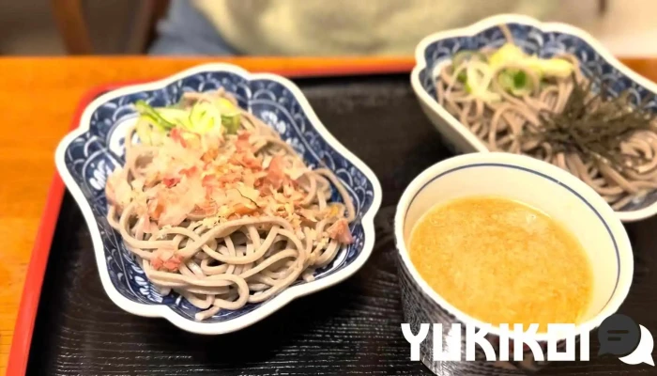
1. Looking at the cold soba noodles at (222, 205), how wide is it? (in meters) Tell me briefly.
Around 0.111 m, I'd say.
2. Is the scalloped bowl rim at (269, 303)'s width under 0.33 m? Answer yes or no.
yes
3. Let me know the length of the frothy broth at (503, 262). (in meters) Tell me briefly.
Approximately 0.085 m.
